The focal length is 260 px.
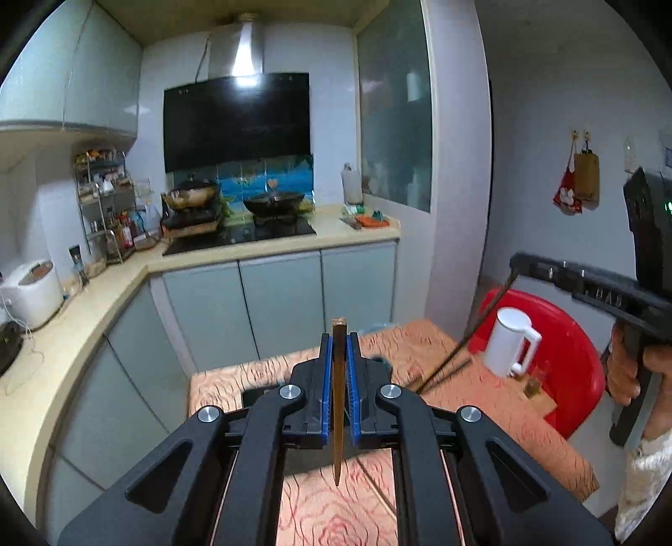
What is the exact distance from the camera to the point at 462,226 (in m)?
0.972

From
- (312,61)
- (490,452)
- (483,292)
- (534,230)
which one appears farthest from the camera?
(483,292)

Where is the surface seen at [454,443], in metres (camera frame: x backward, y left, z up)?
(-0.061, -0.036, -0.050)

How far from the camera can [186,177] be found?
1276 mm

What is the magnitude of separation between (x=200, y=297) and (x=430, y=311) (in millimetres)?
1039

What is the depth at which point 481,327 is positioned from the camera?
949mm

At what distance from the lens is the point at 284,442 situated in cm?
6.4

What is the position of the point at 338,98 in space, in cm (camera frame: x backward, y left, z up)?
(-133.8, -2.0, 112.8)

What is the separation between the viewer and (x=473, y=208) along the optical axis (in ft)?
3.127

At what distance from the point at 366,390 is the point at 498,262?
249.0cm

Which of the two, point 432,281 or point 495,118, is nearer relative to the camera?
point 432,281

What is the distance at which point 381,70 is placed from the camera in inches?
40.14

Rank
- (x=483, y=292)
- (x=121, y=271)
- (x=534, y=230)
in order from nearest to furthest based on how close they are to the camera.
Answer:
(x=121, y=271)
(x=534, y=230)
(x=483, y=292)

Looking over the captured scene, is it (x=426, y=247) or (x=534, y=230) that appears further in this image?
(x=534, y=230)

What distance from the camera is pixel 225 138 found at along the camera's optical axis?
116.8 centimetres

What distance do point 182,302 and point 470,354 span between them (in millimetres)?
1138

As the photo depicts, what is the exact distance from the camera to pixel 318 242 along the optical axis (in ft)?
3.684

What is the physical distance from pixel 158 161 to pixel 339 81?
121.9cm

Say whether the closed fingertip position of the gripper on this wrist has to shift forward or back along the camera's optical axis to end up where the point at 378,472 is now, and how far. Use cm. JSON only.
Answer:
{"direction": "forward", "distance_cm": 19.8}

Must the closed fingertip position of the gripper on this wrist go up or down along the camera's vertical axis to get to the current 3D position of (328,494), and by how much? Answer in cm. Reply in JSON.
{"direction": "down", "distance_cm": 29.7}

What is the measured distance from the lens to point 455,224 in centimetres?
95.7

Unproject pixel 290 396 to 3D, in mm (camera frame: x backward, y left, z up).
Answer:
(-76, 14, -38)

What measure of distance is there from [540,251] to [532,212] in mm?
321

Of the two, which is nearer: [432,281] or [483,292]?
[432,281]

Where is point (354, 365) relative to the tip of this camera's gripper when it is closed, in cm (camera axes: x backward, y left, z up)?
(3.2, -0.8, 0.0)

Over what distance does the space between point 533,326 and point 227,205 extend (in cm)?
168.1

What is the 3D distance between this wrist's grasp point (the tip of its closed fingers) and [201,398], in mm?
494
